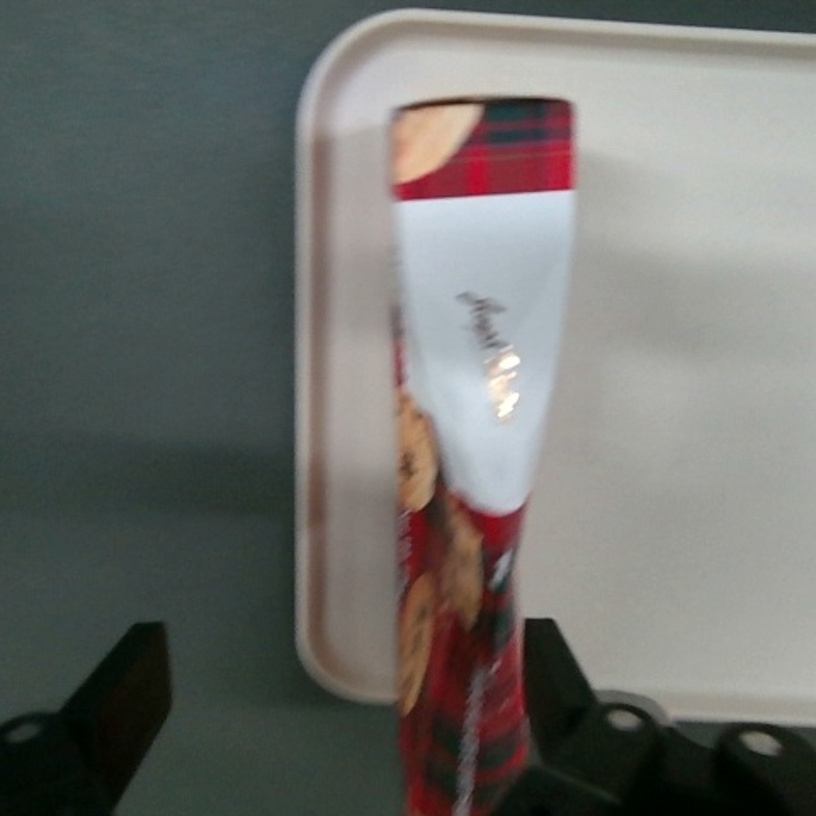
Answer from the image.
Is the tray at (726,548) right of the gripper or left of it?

Right

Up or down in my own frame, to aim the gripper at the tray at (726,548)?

Down

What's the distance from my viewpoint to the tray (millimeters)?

About 277 millimetres

